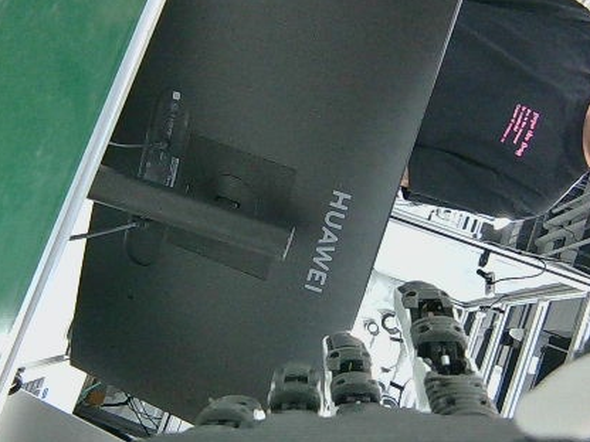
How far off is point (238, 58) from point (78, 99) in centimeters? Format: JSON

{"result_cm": 41.2}

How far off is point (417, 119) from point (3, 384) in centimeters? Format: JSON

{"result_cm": 44.9}

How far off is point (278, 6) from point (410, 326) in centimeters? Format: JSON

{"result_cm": 49.9}

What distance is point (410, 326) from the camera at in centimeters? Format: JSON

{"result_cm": 21.0}

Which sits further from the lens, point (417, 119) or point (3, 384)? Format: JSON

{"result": "point (417, 119)"}

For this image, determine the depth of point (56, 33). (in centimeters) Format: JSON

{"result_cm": 24.0}

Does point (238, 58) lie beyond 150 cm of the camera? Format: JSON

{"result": false}

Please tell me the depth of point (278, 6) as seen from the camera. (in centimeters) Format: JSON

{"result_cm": 64.4}

